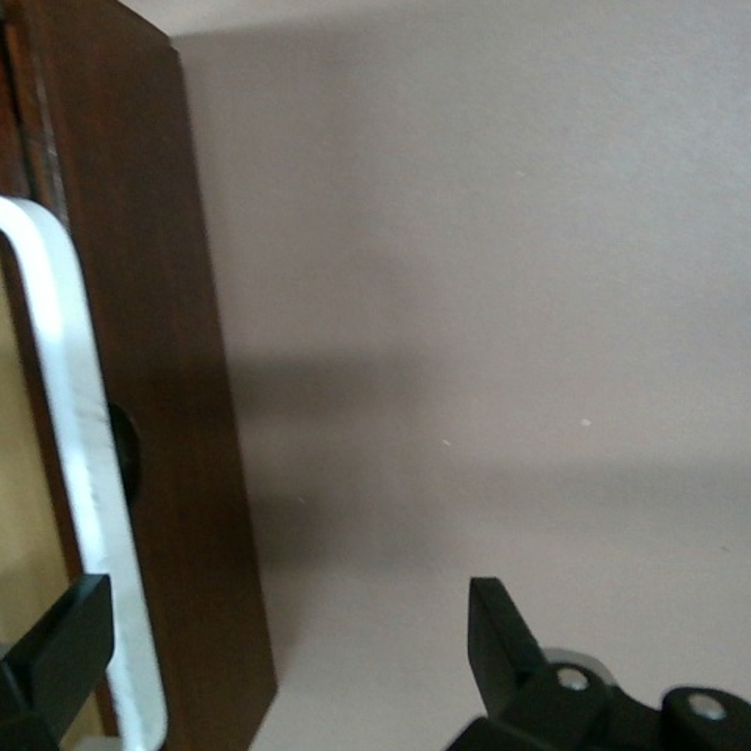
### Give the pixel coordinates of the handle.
75,440

